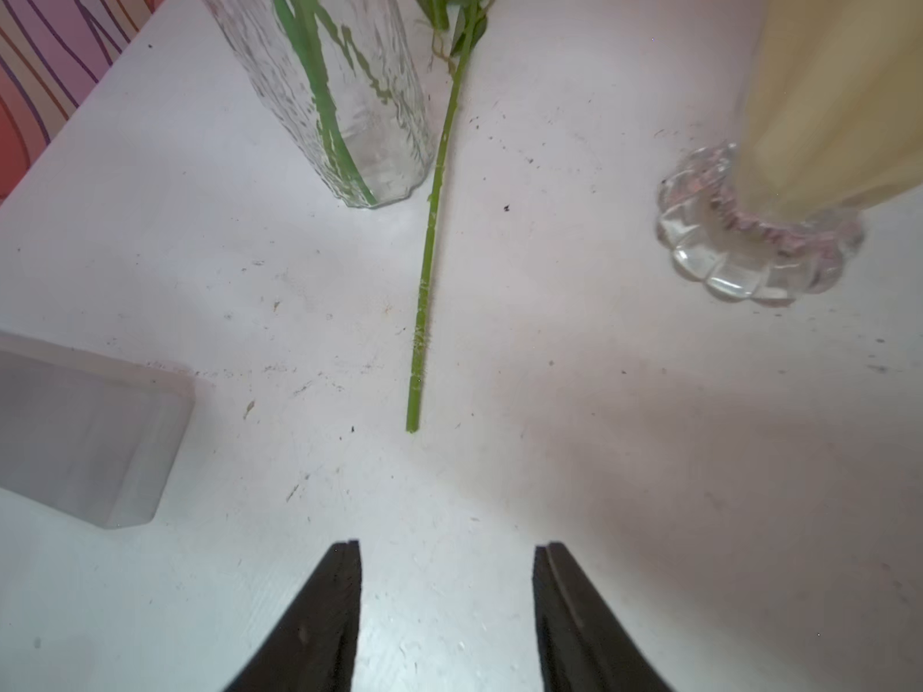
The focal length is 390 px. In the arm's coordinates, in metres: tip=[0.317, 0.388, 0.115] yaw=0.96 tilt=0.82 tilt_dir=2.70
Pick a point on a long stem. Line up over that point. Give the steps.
Long stem: at (467, 44)
Spot straight below the gripper: (493, 530)
Offset right in the image ~ -0.008 m
Offset up in the image ~ 0.299 m
Image right, in the arm's axes = (cos(yaw), sin(yaw)) = (cos(0.96), sin(0.96)) = (0.574, 0.819)
Image up, in the arm's axes = (-sin(yaw), cos(yaw)) = (-0.819, 0.574)
Move = offset right * image right + offset up * image up = -0.008 * (0.574, 0.819) + 0.299 * (-0.819, 0.574) = (-0.249, 0.165) m
New position = tip + move = (0.317, 0.388) + (-0.249, 0.165) = (0.068, 0.553) m
Length of the move = sqrt((-0.249)**2 + 0.165**2) = 0.299 m
Lined up to begin with (within 0.02 m)? 0.299 >= 0.02, so no
